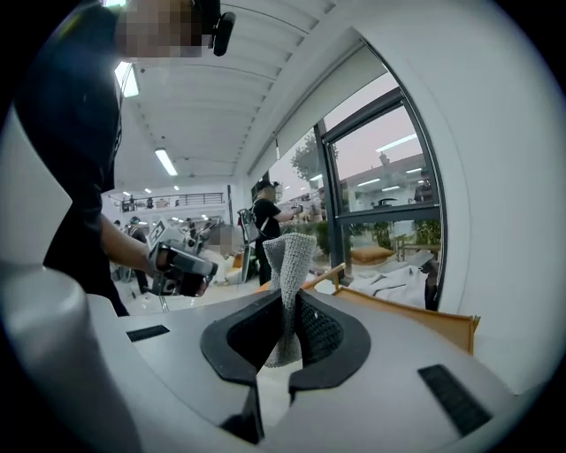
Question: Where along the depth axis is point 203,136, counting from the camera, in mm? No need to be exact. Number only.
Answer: 1959

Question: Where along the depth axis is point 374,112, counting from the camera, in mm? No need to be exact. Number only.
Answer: 722

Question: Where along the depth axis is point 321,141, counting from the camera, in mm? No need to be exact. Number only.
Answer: 1209

